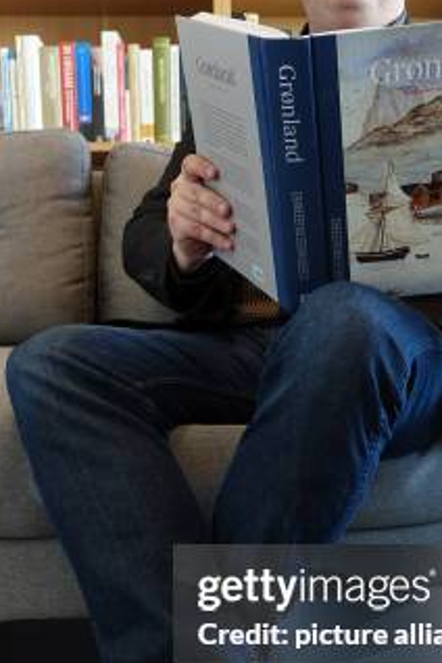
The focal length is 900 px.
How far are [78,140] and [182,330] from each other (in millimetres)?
531

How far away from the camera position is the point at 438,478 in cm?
93

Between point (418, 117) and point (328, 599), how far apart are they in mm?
413

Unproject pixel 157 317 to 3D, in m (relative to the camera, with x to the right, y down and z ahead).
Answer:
(-0.09, -0.02, 1.35)

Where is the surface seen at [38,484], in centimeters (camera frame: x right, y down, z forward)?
(-17, 15, 86)

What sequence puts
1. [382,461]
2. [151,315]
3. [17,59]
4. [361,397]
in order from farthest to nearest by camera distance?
1. [17,59]
2. [151,315]
3. [382,461]
4. [361,397]

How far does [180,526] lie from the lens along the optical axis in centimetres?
79

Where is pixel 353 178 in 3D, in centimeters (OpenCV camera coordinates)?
(11, -13, 75)

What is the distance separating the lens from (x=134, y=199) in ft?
4.58

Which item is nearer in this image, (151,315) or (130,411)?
(130,411)

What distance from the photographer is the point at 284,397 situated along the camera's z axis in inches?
29.7

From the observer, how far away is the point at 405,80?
70 centimetres

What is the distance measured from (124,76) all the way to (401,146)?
1425 mm

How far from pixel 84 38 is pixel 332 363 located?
5.94 feet

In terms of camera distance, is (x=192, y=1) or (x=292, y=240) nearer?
(x=292, y=240)

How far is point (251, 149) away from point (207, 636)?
1.34 ft

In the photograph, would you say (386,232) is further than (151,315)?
No

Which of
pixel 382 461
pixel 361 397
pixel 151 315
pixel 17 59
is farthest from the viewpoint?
pixel 17 59

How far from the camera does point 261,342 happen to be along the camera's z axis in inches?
39.9

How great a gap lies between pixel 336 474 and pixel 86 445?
0.23 metres

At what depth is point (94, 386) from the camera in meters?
0.86

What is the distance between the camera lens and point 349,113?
0.72m

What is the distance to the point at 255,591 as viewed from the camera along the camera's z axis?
77 cm
